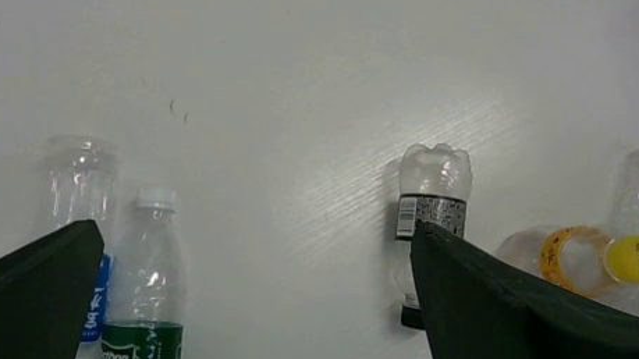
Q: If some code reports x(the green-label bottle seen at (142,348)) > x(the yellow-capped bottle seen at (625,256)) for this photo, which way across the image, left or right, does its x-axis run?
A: left
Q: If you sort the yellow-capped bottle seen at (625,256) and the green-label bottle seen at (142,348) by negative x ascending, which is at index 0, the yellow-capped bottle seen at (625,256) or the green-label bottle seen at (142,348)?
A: the yellow-capped bottle
